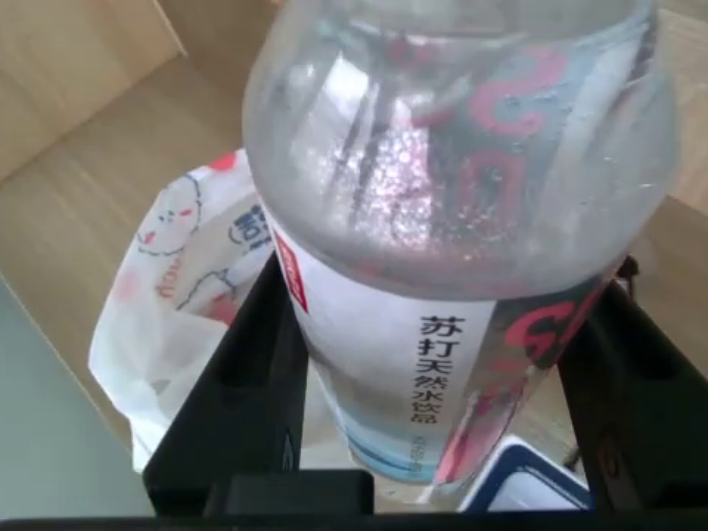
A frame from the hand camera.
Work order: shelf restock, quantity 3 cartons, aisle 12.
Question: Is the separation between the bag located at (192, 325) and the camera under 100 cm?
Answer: Yes.

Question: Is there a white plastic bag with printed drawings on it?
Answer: Yes, on the left

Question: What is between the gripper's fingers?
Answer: A clear plastic bottle with a label

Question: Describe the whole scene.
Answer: A black gripper is around a clear bottle with a white, pink and dark label carrying Chinese text. Behind it, a white plastic bag with cartoon drawings lies on a light wood-look surface. Part of a dark blue and white object shows at the lower right, and a grey-green area is at the lower left.

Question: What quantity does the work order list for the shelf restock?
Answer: 3 cartons

